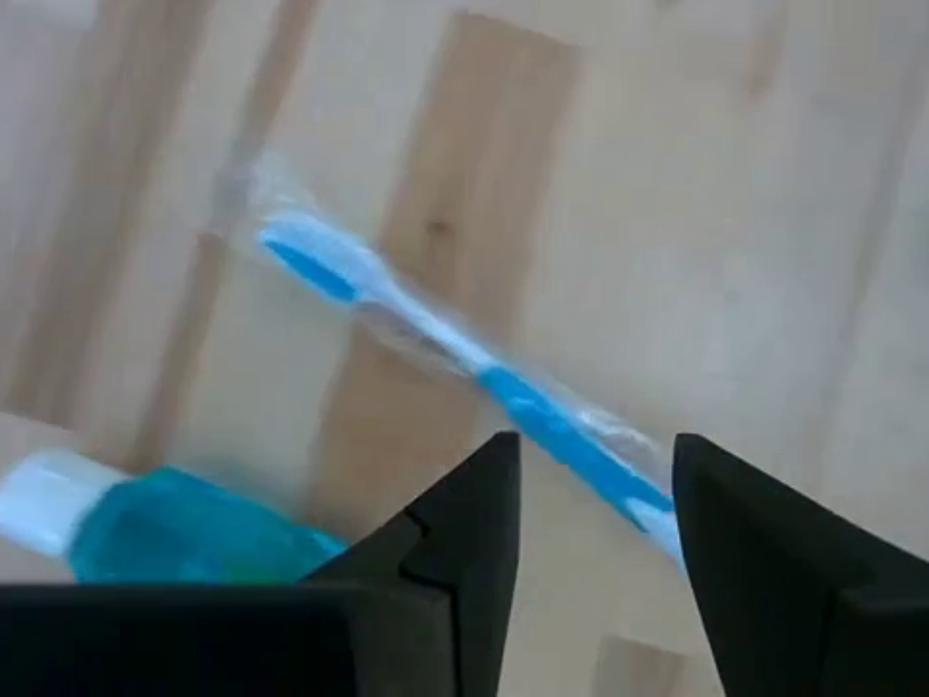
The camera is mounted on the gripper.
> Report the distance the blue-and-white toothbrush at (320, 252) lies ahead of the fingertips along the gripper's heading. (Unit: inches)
around 2.4 in
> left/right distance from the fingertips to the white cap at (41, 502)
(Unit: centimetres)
left: 12.2 cm
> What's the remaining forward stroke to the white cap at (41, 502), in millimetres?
around 23 mm
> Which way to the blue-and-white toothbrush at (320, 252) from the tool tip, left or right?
left
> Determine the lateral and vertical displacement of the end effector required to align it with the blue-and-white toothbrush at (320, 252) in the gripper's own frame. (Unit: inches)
left: 2.6 in, then up: 0.9 in
